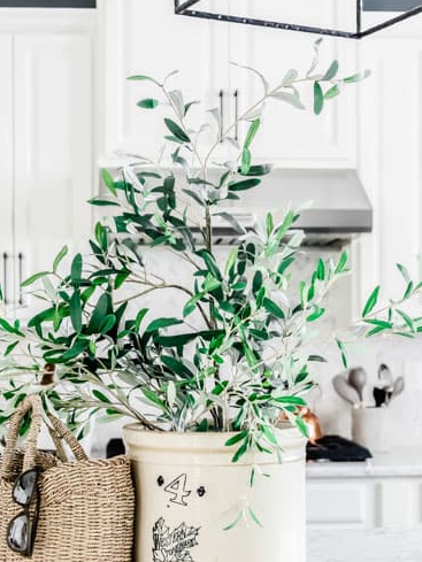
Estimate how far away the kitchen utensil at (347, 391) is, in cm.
344.3
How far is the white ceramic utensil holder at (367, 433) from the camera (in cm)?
335.7
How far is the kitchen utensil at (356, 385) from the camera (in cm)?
345.7
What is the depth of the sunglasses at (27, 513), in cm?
103.9
